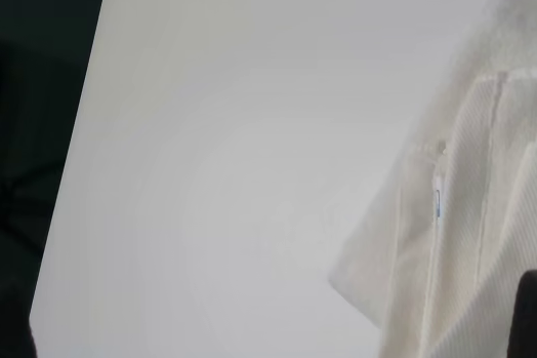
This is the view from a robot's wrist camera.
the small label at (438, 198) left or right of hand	right
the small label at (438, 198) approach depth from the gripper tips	0.158 m
